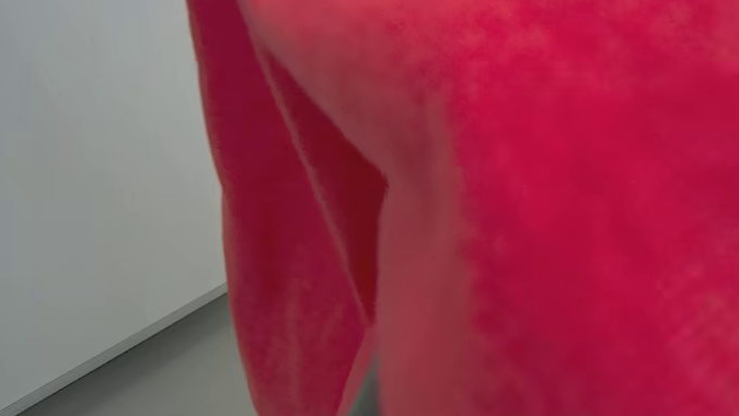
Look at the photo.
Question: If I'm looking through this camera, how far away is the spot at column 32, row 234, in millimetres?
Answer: Roughly 578 mm.

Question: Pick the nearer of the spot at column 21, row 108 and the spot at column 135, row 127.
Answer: It's the spot at column 21, row 108.

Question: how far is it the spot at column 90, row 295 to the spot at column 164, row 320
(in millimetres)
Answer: About 122 mm apart.

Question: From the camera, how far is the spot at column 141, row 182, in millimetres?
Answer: About 641 mm.

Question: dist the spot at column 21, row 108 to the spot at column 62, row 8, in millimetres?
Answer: Close to 98 mm.

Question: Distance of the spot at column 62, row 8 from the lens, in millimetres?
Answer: About 504 mm from the camera.

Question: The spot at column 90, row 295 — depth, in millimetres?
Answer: It's roughly 657 mm from the lens.

